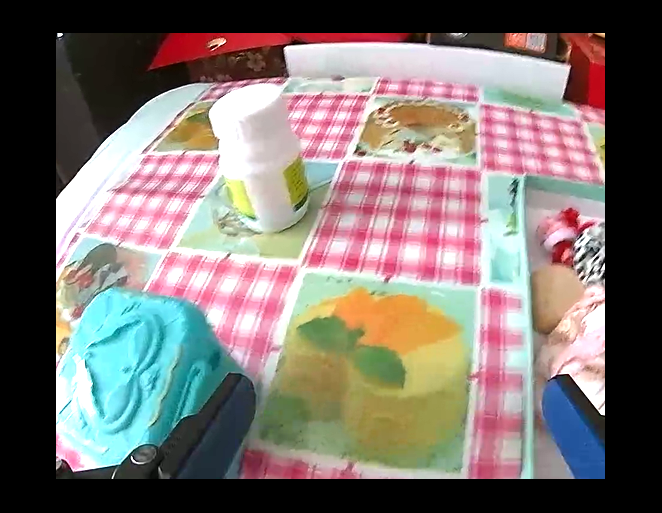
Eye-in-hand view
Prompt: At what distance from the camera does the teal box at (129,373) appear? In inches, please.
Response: It's roughly 5.0 inches from the lens.

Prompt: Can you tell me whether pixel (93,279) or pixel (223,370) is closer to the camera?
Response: Closer: pixel (223,370)

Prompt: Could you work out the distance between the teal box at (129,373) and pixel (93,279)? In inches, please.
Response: About 8.1 inches.

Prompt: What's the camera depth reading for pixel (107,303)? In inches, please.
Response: Estimated at 6.1 inches.

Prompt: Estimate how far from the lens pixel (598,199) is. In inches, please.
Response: Its depth is about 9.1 inches.

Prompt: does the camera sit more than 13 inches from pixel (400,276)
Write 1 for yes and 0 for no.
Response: 0

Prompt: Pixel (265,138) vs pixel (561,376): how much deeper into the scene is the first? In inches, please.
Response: 5.4 inches farther.

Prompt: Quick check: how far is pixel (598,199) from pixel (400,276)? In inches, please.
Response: About 6.9 inches apart.

